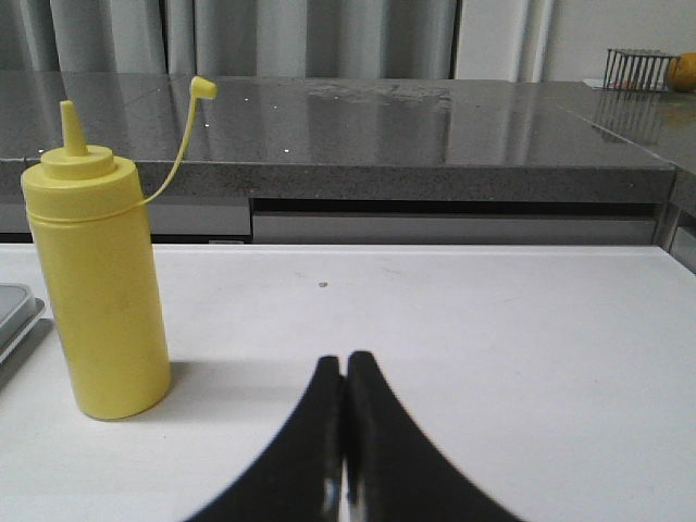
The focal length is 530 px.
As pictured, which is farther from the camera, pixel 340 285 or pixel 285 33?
pixel 285 33

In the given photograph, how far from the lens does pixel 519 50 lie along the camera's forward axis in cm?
108.9

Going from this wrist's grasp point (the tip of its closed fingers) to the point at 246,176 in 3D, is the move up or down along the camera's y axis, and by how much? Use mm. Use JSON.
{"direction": "up", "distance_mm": 108}

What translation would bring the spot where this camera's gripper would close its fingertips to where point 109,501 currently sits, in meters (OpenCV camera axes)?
(-0.135, 0.110, 0.187)

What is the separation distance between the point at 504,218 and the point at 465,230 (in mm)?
45

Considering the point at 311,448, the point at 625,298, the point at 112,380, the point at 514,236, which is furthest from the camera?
the point at 514,236

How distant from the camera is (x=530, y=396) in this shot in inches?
15.20

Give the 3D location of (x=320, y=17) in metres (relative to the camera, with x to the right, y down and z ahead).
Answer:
(-0.050, -0.474, 1.108)

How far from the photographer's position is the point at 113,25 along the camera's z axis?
1.08 meters

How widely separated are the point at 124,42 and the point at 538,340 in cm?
101.1

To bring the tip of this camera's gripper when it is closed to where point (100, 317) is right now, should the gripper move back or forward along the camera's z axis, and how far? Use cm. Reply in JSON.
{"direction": "forward", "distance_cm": 20.6}

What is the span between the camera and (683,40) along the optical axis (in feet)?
3.61

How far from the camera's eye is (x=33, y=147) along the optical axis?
1.984 feet

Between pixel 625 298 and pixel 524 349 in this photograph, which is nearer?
pixel 524 349

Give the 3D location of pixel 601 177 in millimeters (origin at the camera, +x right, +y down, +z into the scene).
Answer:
(272, -75, 570)

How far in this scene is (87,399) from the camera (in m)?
0.35

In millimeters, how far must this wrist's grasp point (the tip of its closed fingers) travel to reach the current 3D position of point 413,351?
323

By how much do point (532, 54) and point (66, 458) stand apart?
1083 millimetres

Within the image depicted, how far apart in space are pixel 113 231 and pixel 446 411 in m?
0.24

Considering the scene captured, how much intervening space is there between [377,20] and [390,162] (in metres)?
0.63

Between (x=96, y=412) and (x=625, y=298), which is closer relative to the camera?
(x=96, y=412)

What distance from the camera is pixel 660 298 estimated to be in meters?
0.51

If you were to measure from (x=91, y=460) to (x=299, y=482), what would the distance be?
0.32 metres

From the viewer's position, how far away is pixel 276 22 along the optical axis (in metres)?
1.11

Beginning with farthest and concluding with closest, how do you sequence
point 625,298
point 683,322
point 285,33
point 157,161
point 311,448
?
point 285,33
point 157,161
point 625,298
point 683,322
point 311,448

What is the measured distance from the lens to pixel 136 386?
353mm

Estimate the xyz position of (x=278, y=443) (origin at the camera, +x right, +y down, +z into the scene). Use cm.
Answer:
(-1.0, 2.9, 7.9)
